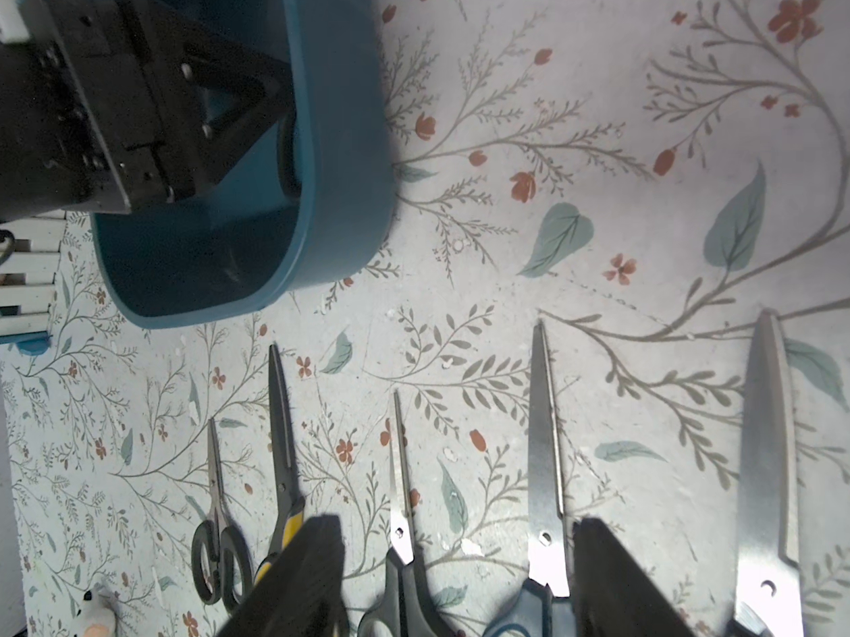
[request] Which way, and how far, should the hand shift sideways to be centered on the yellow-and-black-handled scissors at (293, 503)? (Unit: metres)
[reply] 0.093m left
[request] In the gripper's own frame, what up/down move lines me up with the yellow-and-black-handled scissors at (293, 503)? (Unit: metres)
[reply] 0.133m down
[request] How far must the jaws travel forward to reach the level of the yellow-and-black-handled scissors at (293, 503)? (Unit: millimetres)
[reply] about 119mm
